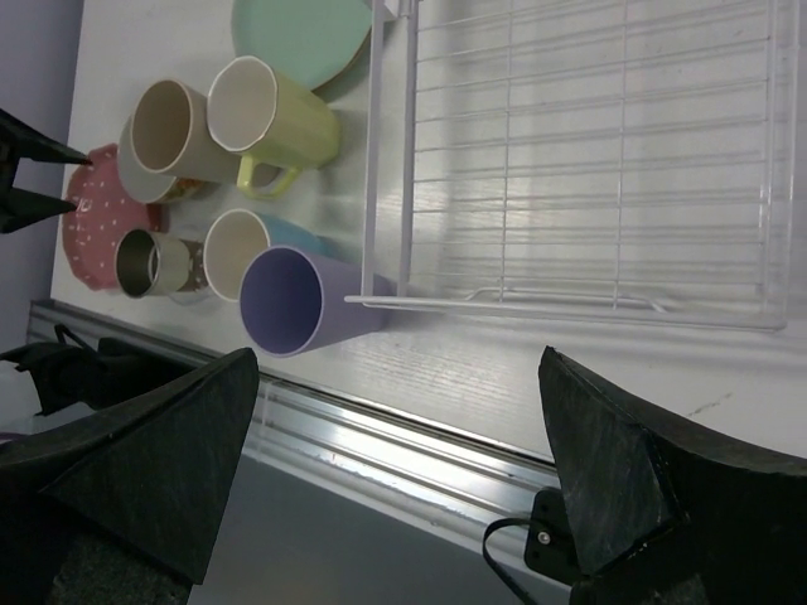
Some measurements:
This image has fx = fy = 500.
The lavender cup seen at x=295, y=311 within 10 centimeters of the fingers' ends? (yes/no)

no

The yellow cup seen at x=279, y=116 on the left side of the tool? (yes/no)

yes

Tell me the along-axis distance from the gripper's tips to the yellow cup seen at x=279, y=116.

30.0 centimeters ahead.

